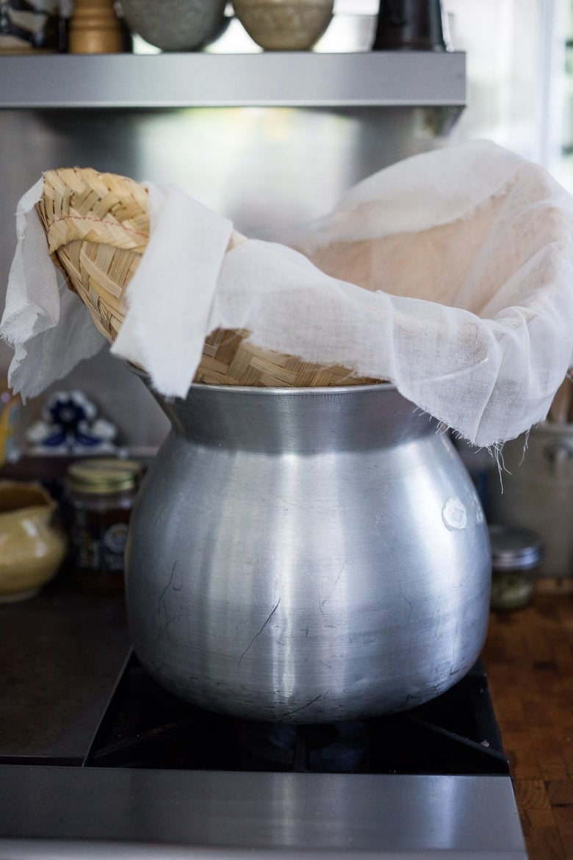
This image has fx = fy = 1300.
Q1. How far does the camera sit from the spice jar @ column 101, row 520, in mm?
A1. Looks like 1175 millimetres.

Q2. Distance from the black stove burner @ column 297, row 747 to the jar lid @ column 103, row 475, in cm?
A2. Somewhere around 41.3 centimetres.

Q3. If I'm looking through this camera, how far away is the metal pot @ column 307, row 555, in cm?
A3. 77.8 centimetres or so.

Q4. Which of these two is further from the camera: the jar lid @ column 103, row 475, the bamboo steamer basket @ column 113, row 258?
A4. The jar lid, by depth.

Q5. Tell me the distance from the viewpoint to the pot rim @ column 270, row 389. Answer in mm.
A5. It's roughly 758 millimetres from the lens.

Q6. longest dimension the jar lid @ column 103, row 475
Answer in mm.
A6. Best guess, 66 millimetres.

